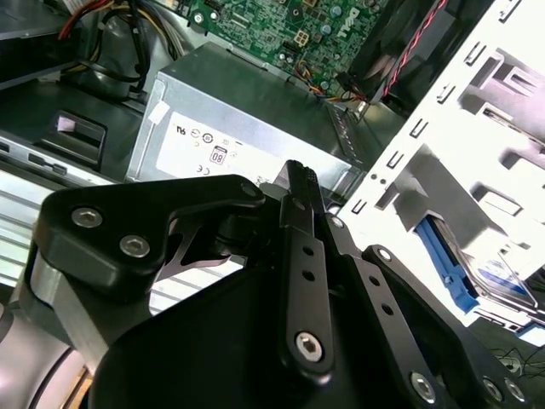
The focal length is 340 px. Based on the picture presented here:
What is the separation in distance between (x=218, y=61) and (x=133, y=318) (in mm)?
251

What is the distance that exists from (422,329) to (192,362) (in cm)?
6.7

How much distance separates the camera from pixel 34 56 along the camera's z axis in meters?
0.26

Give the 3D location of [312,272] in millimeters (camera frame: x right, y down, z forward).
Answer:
(10, 17, 85)

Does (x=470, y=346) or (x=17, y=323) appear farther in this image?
(x=17, y=323)

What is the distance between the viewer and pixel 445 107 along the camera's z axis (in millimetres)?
182

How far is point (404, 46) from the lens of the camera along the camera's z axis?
19.1 centimetres

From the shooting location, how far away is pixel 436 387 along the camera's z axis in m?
0.06

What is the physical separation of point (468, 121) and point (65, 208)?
388 mm

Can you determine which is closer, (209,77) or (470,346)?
(470,346)

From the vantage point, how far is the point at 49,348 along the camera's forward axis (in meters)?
0.38

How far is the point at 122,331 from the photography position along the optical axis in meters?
0.07

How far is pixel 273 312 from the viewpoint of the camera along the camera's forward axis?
0.07 metres

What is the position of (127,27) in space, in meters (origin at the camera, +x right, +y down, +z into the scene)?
(-0.136, -0.165, 0.315)

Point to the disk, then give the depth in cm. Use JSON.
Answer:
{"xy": [500, 278], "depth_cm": 32.4}

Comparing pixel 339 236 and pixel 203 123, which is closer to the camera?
pixel 339 236

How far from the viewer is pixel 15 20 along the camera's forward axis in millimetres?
250

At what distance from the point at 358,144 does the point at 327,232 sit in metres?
0.16
